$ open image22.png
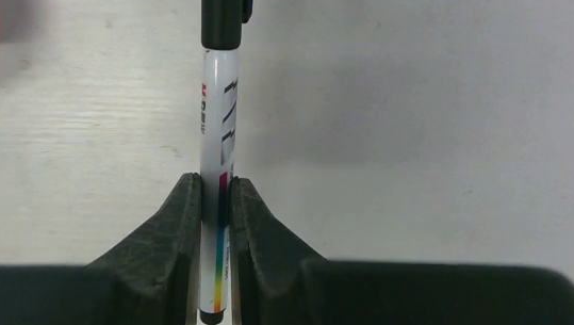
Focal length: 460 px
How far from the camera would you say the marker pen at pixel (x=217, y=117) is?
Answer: 128mm
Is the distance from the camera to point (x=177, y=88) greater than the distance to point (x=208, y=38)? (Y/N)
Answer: Y
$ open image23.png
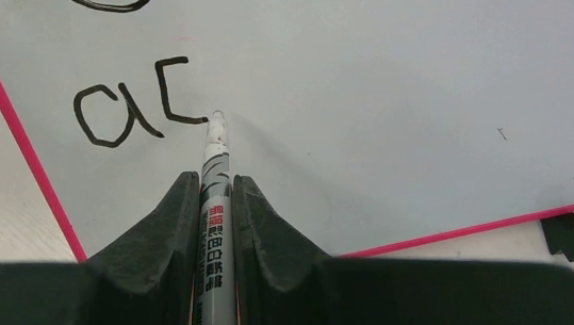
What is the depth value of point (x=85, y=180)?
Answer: 218mm
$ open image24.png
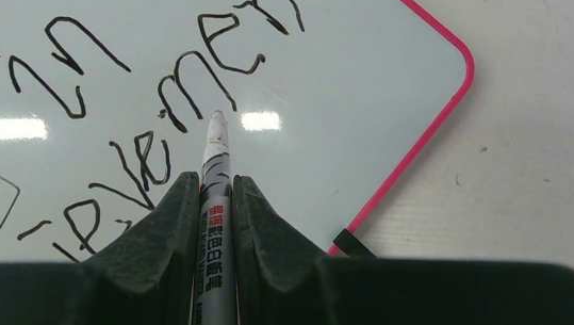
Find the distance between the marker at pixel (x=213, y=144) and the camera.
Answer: 161mm
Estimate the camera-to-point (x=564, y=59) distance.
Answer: 352mm
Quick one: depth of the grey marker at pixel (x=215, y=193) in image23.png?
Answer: 130mm
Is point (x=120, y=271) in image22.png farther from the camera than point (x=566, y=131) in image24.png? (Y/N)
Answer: N
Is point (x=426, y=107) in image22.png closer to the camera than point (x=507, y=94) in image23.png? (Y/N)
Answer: Y
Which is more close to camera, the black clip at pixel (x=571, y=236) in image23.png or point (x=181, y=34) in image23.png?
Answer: Point (x=181, y=34) in image23.png
